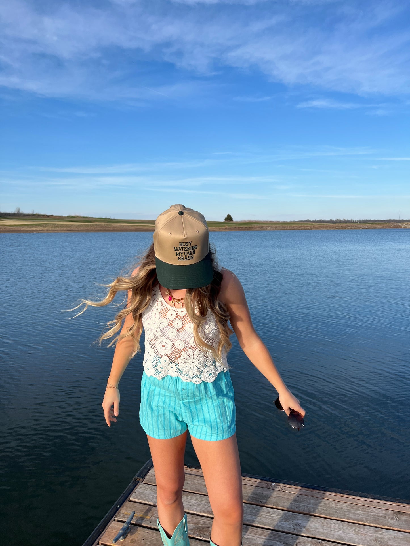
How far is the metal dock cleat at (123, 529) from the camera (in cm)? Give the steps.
Edge pixels: (134, 511), (113, 543)
Real span ≈ 26.6 cm
Apparent span = sqrt((134 - 113)^2 + (543 - 511)^2) = 38 px
Focal length ≈ 410 px
Depth = focal length * real span / apparent span = 410 * 26.6 / 38 = 287.0 cm
